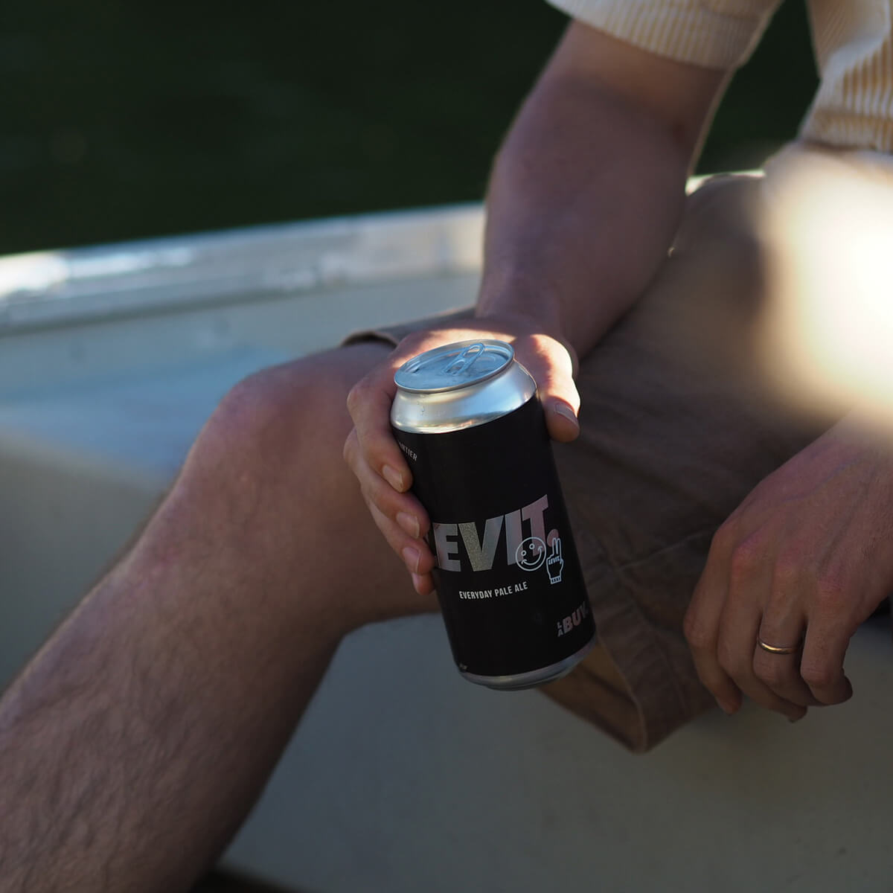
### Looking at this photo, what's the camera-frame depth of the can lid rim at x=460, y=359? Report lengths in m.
0.80 m

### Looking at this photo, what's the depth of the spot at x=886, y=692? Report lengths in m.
0.92 m

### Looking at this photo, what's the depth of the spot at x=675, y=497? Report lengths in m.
0.92 m

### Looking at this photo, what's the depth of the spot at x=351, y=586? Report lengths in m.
0.91 m

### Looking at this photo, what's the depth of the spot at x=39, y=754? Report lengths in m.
0.88 m

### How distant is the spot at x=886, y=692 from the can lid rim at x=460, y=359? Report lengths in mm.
289 mm

